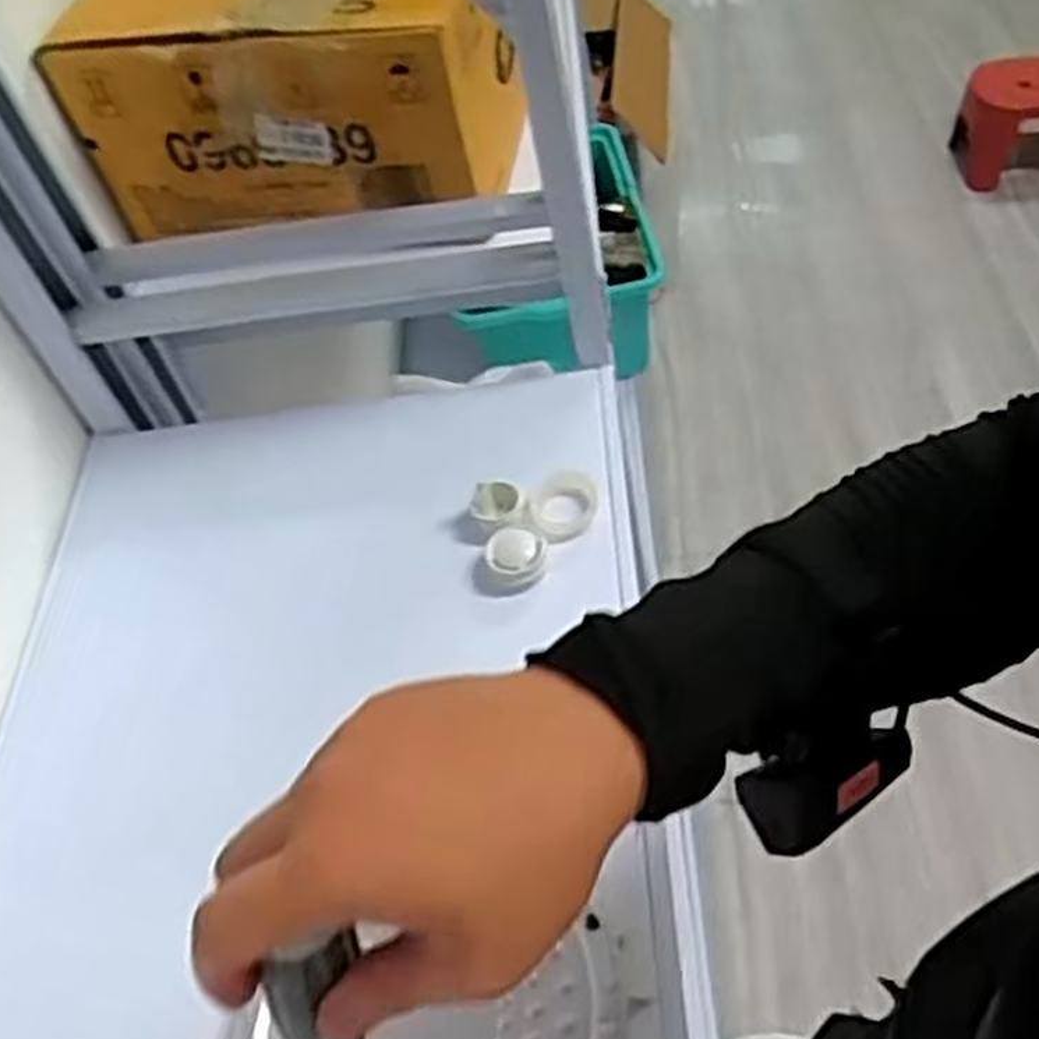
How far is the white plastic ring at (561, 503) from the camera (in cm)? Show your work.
Edges: (561, 471), (561, 543)
True size: about 5.0 cm
Apparent size = 543 - 471 = 72 px
Focal length: about 1110 px
Depth = focal length * true size / apparent size = 1110 * 5.0 / 72 = 77.1 cm
